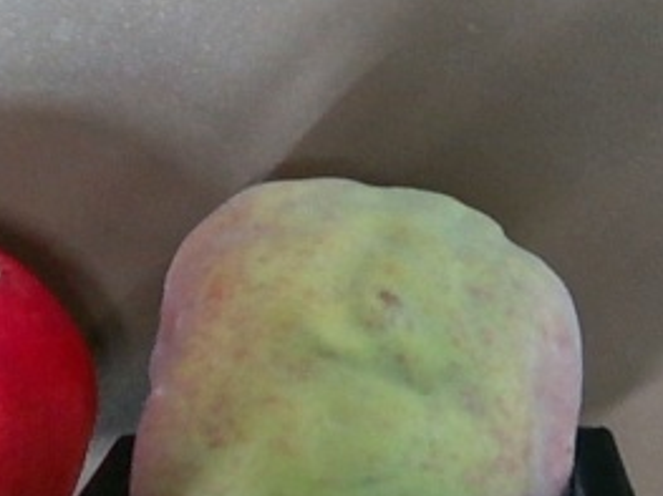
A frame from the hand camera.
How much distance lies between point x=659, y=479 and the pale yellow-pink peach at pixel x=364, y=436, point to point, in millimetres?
89

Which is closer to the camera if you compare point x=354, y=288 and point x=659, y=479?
point x=354, y=288

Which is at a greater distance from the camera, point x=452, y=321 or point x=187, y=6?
point x=187, y=6

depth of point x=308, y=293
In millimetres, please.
138

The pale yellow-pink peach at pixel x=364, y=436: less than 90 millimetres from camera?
no

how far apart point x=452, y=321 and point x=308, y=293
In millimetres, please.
21

